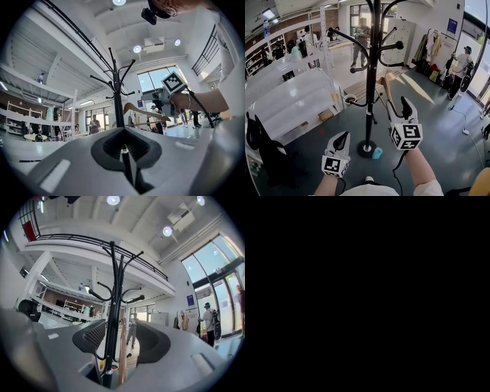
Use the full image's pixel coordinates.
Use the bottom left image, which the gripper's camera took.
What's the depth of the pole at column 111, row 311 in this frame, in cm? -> 25.7
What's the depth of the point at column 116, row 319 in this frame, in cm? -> 25.1
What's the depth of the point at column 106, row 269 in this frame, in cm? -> 140.3
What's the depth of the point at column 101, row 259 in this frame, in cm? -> 119.9
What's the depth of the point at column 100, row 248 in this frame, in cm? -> 117.3
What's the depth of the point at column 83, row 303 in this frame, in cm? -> 472.6
